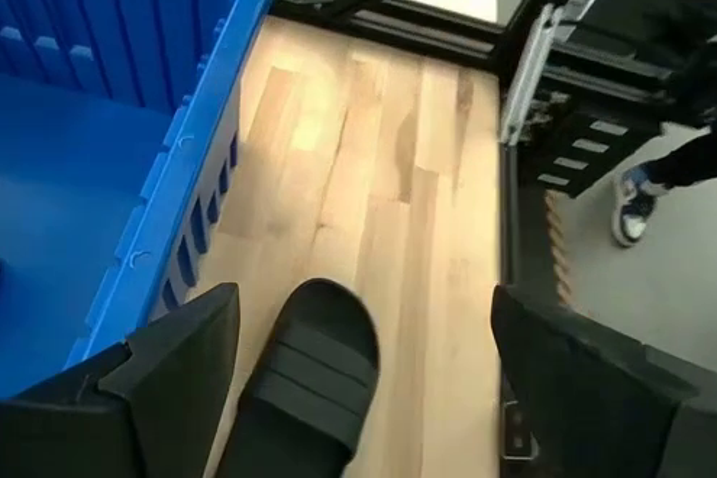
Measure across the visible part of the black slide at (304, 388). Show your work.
Physical span ≈ 8.6 cm
Edge pixels: (254, 372), (369, 409)
Span in pixels = √((369 − 254)² + (409 − 372)²) = 121 px
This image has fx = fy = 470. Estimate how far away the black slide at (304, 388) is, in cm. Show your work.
Depth = focal length × physical span ÷ span in pixels = 470 × 8.6 ÷ 121 = 33.4 cm
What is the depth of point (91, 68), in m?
0.435
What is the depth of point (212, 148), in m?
0.243
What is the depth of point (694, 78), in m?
0.569
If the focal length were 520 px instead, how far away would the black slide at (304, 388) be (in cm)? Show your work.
Depth = focal length × physical span ÷ span in pixels = 520 × 8.6 ÷ 121 = 37.0 cm
